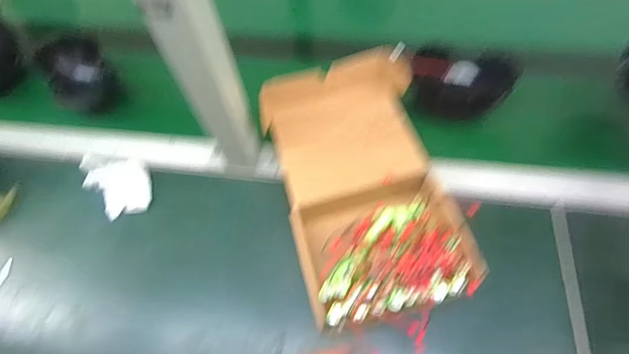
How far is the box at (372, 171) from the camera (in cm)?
42.3
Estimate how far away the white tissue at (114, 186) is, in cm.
46.8
